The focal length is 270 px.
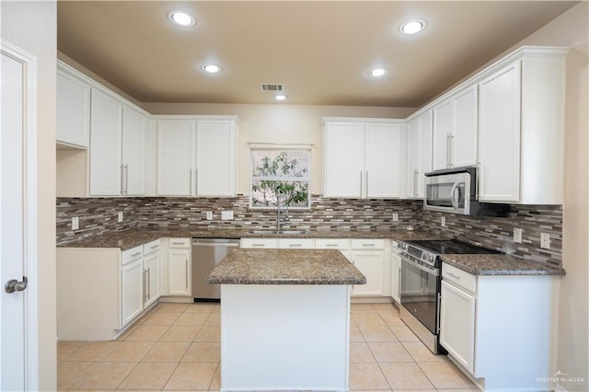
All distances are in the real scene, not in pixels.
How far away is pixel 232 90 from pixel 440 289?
317cm

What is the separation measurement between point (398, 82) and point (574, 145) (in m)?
1.76

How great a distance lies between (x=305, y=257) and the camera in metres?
2.20

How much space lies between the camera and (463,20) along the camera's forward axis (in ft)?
6.56

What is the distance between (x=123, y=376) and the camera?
6.93ft

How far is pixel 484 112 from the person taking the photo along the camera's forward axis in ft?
7.37

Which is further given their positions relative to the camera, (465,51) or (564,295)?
(465,51)

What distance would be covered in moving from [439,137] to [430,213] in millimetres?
1230

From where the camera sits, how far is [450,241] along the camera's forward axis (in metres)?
3.05

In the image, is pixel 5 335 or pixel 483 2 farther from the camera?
pixel 483 2

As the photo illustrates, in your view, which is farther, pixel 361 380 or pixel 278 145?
pixel 278 145

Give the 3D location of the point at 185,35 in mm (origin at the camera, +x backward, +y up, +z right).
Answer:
(-2223, 1314, -892)

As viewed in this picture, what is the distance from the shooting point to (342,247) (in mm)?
3477

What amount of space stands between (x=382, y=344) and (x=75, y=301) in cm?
295

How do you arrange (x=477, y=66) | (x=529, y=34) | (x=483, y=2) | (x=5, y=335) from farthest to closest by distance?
(x=477, y=66) → (x=529, y=34) → (x=483, y=2) → (x=5, y=335)

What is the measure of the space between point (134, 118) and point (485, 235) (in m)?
4.07

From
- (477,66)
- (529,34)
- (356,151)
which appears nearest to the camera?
(529,34)

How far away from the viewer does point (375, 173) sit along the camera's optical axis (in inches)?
147

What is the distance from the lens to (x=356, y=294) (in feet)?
11.4

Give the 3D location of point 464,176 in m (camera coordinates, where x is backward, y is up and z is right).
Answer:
(-2.38, 0.17, 1.49)

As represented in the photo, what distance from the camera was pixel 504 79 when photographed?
205 centimetres

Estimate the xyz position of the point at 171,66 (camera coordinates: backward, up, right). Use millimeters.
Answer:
(-2781, 1323, -1257)

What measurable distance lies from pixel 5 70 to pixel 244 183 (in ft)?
9.18
